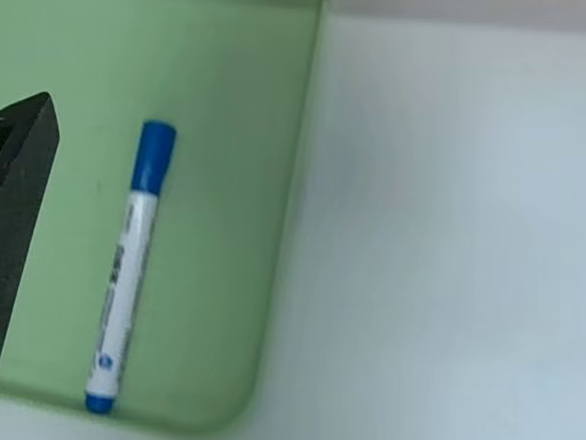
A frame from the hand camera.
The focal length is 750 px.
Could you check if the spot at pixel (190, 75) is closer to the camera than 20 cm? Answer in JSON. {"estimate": false}
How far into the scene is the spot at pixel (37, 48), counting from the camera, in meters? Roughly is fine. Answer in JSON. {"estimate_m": 0.43}
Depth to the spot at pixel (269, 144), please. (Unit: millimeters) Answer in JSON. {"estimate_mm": 393}
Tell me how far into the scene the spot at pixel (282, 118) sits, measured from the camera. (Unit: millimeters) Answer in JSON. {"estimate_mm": 395}
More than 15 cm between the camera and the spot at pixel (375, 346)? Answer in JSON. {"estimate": true}
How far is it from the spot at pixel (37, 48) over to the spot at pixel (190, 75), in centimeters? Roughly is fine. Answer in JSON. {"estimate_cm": 10}
